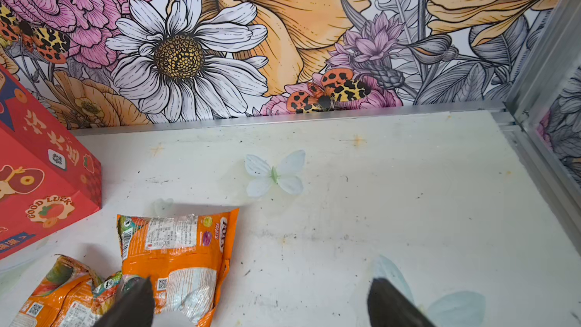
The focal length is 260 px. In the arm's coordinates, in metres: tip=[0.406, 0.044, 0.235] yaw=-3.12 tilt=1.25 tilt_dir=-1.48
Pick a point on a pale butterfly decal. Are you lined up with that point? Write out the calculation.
Pale butterfly decal: at (274, 174)
Spot straight below the gripper: below the image
Offset right in the image: about -0.022 m
Offset up in the image: about 0.231 m
Image right, in the arm's axes = (cos(yaw), sin(yaw)) = (cos(-3.12), sin(-3.12)) = (-1.000, -0.022)
Image up, in the arm's axes = (-sin(yaw), cos(yaw)) = (0.022, -1.000)
Move = offset right * image right + offset up * image up = -0.022 * (-1.000, -0.022) + 0.231 * (0.022, -1.000) = (0.027, -0.231) m
Target = tip + move = (0.406, 0.044) + (0.027, -0.231) = (0.433, -0.187) m
Length of the move = sqrt(0.027^2 + (-0.231)^2) = 0.233 m
Lined up (within 0.02 m)? 0.233 >= 0.02, so no
